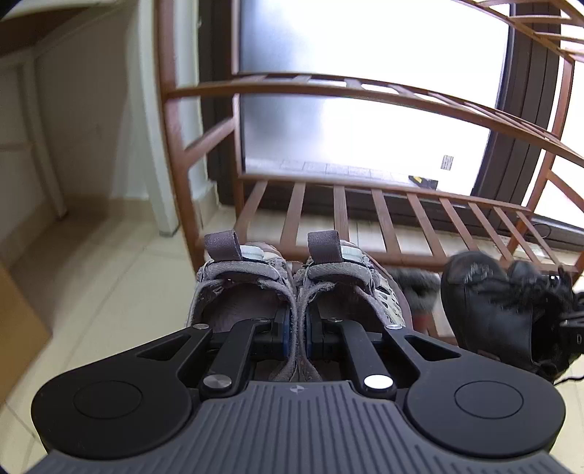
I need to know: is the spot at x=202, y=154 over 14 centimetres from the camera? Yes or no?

yes

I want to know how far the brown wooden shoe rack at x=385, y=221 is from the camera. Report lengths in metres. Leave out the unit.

0.411

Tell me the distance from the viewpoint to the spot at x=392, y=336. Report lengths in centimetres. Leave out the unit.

8.3

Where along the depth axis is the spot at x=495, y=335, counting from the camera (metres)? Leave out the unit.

0.190

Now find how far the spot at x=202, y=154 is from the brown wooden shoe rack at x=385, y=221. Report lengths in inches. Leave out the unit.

11.2

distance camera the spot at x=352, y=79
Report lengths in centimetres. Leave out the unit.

36.1

